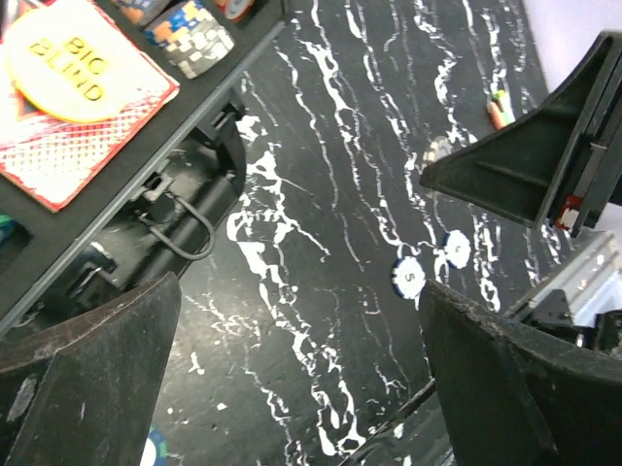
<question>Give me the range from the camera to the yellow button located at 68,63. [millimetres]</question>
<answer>178 mm or so.</answer>
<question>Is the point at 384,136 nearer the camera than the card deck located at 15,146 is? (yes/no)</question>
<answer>no</answer>
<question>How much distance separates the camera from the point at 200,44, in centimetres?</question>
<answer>I'd estimate 22.8 cm.</answer>
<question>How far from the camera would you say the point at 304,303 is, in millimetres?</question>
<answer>Roughly 327 mm.</answer>
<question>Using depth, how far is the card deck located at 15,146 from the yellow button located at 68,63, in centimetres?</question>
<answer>4.2 cm</answer>
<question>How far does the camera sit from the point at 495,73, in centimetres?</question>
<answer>52.3 cm from the camera.</answer>
